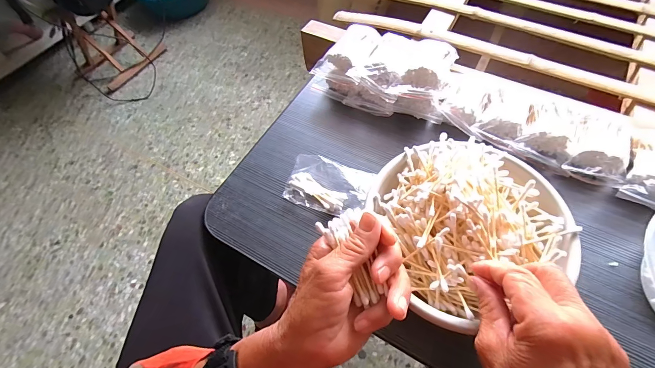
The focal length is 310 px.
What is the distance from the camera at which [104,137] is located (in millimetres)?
1162

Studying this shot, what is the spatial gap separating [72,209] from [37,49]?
0.747 meters

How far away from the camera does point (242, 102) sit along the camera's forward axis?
1.197 meters

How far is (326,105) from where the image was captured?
48.5 centimetres

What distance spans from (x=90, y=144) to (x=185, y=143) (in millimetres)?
372

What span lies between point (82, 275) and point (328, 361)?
96.9 cm

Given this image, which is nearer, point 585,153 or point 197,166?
point 585,153

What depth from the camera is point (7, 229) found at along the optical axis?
97.4cm

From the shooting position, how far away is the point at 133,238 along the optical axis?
947mm

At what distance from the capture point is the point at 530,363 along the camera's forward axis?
186 mm

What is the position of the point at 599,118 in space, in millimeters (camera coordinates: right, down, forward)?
(344, -84, 398)

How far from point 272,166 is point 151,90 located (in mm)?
1123

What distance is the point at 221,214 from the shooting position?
1.309ft

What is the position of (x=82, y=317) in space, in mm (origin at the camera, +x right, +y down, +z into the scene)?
(-651, 355, 834)

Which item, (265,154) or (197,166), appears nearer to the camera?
(265,154)

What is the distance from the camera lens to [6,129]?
1189mm

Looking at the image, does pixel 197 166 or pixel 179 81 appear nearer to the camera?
pixel 197 166

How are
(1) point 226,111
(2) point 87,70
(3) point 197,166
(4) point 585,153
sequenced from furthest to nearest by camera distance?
(2) point 87,70
(1) point 226,111
(3) point 197,166
(4) point 585,153

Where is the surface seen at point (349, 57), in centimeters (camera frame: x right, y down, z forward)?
(3.1, -17.7, 44.1)

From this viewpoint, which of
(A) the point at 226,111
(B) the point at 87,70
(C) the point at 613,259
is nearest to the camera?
(C) the point at 613,259

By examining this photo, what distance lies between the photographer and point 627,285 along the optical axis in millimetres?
317

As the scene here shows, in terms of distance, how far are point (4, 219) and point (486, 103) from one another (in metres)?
1.389

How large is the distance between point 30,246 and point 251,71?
93.7cm
